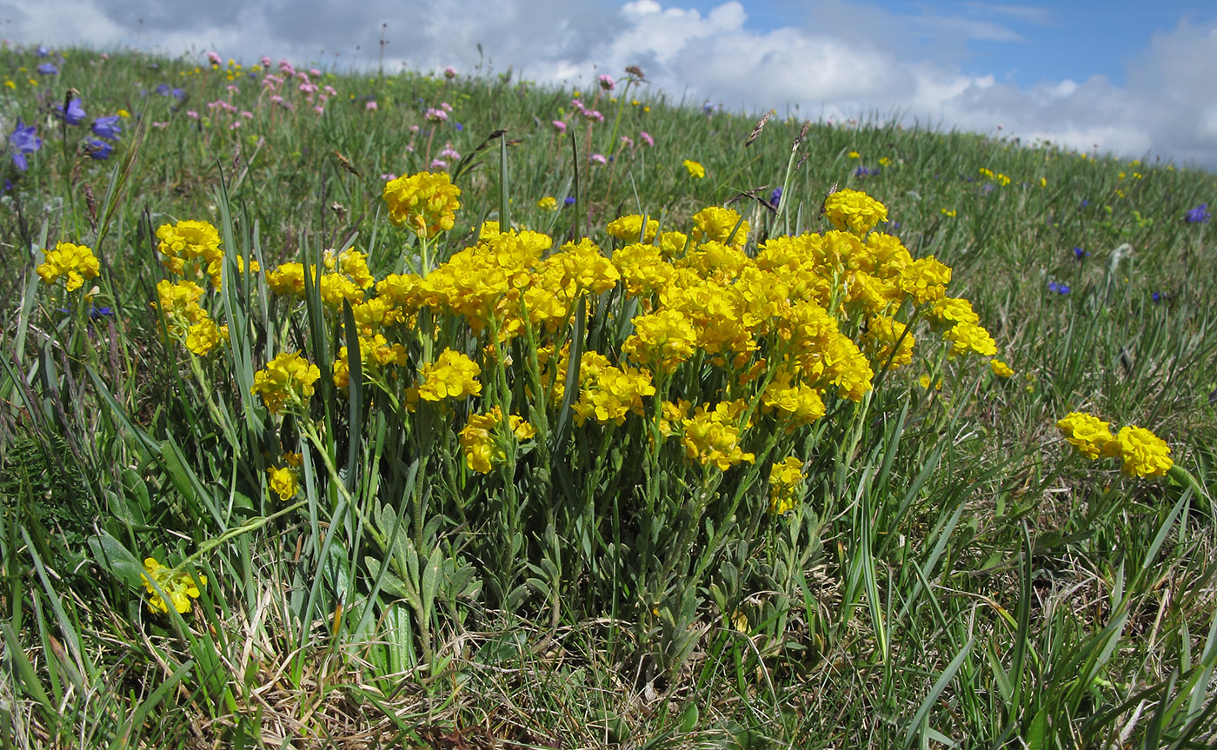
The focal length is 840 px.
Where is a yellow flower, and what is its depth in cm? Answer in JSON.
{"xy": [422, 202], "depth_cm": 26.8}
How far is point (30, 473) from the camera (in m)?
0.284
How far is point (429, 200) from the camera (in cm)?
26.8
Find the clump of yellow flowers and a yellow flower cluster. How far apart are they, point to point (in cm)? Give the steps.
Clump of yellow flowers: pixel (644, 272), depth: about 26.6 cm
Yellow flower cluster: pixel (1119, 445), depth: about 29.8 cm
Difference across the image: about 17.9 cm
Depth difference = 29.8 - 26.6 = 3.2 cm
Total distance = sqrt(difference across the image^2 + depth difference^2) = sqrt(17.9^2 + 3.2^2) = 18.2 cm
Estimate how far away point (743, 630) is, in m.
0.292
